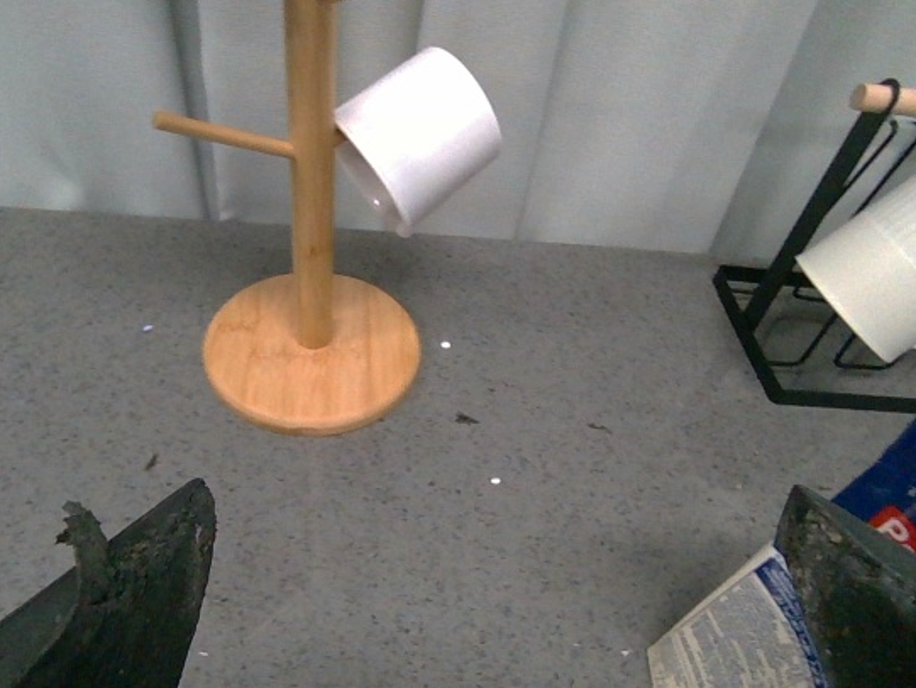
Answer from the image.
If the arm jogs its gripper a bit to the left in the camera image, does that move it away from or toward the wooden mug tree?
Toward.
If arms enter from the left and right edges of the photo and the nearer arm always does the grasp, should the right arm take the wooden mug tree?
No.
